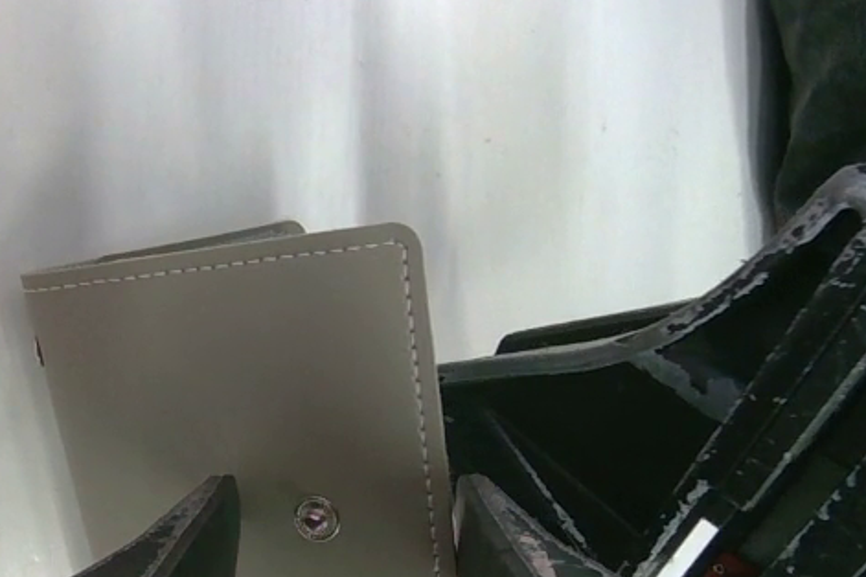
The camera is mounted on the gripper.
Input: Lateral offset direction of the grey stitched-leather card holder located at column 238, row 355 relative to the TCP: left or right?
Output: left
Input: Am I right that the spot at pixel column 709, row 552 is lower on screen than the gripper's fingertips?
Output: yes
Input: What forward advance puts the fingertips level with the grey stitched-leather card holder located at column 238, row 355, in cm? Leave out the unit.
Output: 1.7
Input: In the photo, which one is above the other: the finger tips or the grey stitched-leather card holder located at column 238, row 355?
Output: the grey stitched-leather card holder located at column 238, row 355
